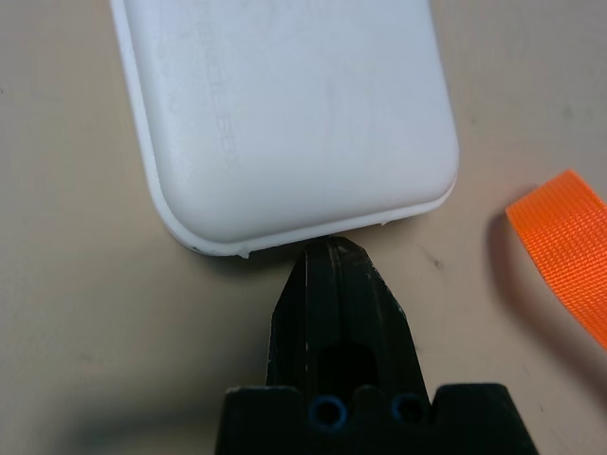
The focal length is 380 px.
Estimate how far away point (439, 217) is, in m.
0.14
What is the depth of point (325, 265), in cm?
9.4
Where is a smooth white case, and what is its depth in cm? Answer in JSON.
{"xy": [294, 118], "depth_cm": 9.4}
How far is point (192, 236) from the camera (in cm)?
9.6
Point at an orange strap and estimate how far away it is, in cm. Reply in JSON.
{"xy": [560, 222], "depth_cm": 12.6}
